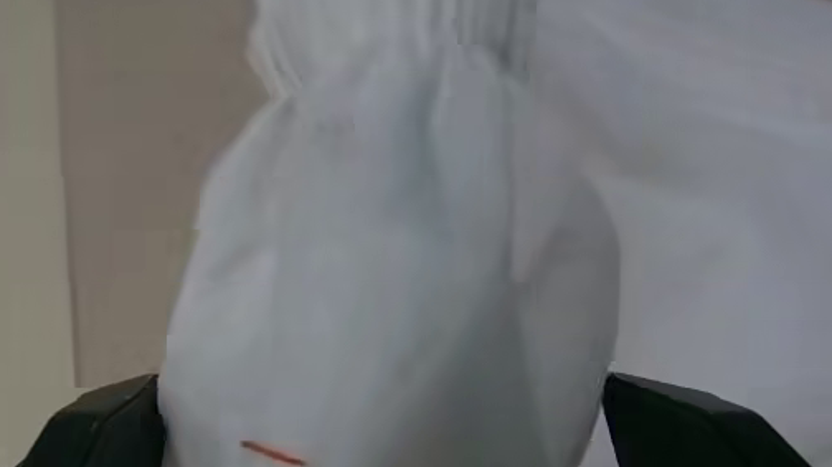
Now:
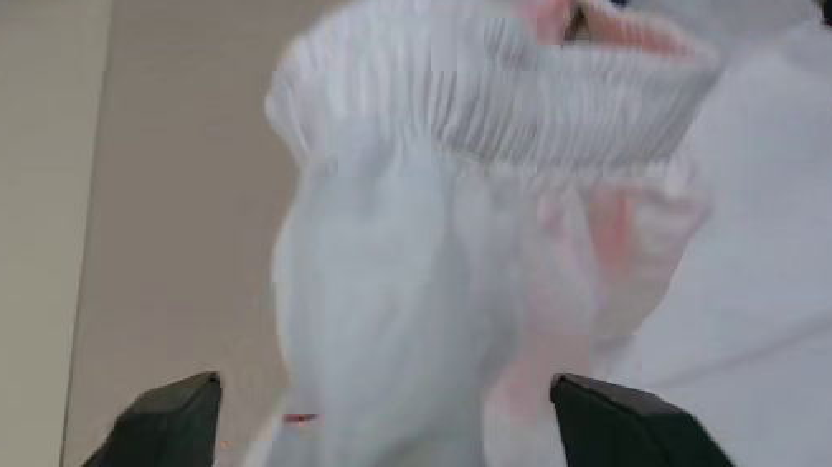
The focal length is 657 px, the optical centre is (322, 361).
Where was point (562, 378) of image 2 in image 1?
on the gripper
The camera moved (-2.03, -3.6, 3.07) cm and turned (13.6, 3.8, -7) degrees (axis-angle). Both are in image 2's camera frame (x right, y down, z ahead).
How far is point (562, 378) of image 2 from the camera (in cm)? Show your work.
Same point in image 1: it moves with the camera, so can't triangulate
Depth ≈ 10.4 cm
